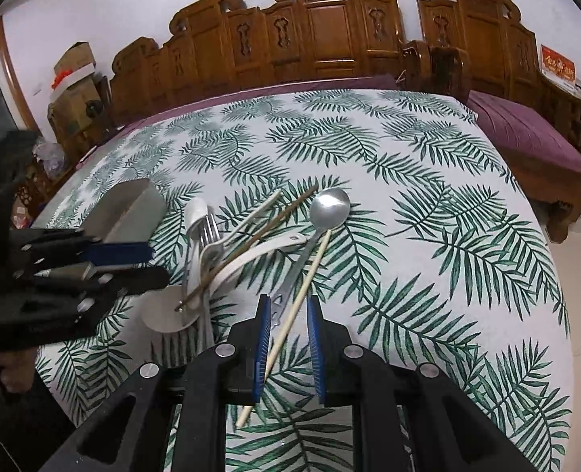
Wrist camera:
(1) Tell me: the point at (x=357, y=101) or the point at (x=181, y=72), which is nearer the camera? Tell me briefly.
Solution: Going with the point at (x=357, y=101).
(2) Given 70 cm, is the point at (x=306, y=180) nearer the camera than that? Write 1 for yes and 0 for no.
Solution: 1
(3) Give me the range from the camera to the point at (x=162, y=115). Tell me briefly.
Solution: Maybe 132.3 cm.
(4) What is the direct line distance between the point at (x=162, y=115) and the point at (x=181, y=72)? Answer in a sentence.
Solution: I'd say 31.0 cm.
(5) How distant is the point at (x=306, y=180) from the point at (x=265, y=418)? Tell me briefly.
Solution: approx 26.7 cm
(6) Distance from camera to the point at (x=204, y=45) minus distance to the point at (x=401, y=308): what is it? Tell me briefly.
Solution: Around 91.4 cm deeper.
